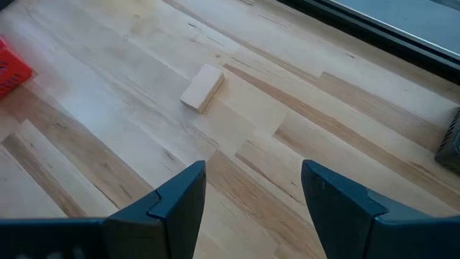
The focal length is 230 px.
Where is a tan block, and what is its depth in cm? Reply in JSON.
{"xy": [203, 87], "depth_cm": 30.0}
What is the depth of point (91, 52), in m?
0.356
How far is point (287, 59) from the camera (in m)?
0.320
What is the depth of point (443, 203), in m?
0.241
